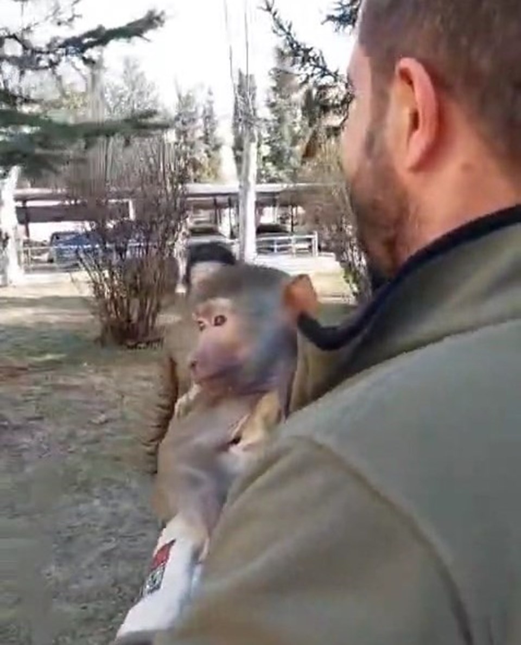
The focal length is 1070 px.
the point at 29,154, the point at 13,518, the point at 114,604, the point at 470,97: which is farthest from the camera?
the point at 29,154

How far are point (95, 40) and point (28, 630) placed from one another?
33.6 feet

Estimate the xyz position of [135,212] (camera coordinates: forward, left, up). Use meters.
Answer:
(13.25, 1.55, 1.37)

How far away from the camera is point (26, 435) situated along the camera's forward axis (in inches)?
328

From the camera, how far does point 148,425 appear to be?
7664 millimetres

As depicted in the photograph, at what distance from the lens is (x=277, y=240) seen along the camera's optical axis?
31.4 meters

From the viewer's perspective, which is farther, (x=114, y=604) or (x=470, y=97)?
(x=114, y=604)

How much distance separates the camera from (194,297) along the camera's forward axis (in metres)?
2.03

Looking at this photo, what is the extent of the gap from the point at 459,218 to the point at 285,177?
32.9 m

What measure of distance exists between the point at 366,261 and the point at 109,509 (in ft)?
16.5

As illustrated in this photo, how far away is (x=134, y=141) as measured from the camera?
44.2 feet

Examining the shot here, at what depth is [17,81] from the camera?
13.8m

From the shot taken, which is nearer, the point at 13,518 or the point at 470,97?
the point at 470,97

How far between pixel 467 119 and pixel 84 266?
12.9m

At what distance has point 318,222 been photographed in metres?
12.4

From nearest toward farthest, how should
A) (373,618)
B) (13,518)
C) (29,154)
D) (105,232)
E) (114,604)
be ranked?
(373,618) < (114,604) < (13,518) < (29,154) < (105,232)

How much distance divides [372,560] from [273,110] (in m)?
33.6

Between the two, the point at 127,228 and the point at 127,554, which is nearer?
the point at 127,554

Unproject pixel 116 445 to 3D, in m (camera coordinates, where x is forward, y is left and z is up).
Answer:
(7.76, 1.04, -0.89)

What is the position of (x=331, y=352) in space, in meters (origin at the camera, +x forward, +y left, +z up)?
(0.84, -0.06, -0.02)

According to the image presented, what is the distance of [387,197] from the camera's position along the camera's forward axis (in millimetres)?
925

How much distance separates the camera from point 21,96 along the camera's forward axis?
12844 millimetres

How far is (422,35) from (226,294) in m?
1.15
